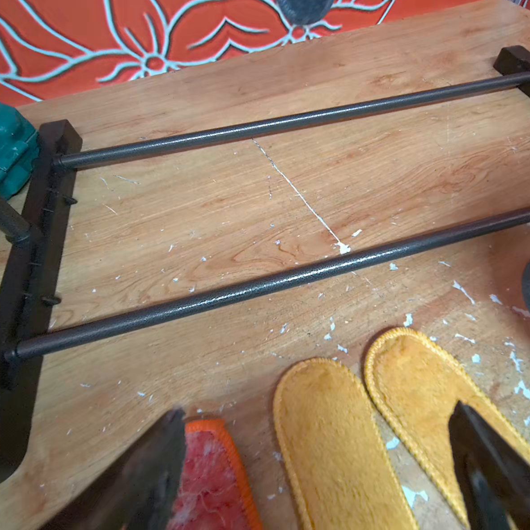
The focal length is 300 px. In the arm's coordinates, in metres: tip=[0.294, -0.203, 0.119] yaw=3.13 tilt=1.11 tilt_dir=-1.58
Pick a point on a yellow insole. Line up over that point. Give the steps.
Yellow insole: pixel (347, 493)
Spot straight below the gripper: (307, 455)
Gap right in the picture ≈ 0.021 m
Gap up in the picture ≈ -0.017 m
Picture right, in the arm's axes = (cos(yaw), sin(yaw)) = (cos(3.13), sin(3.13)) = (-1.000, 0.012)
Picture up, in the arm's axes = (-sin(yaw), cos(yaw)) = (-0.012, -1.000)
Move = gap right · picture right + gap up · picture up = 0.021 · (-1.000, 0.012) + (-0.017) · (-0.012, -1.000) = (-0.021, 0.017) m
Goal = tip + move = (0.294, -0.203) + (-0.021, 0.017) = (0.273, -0.186) m
Length of the move = √((-0.021)² + 0.017²) = 0.027 m
Lined up to begin with (within 0.02 m)? 0.027 ≥ 0.02, so no
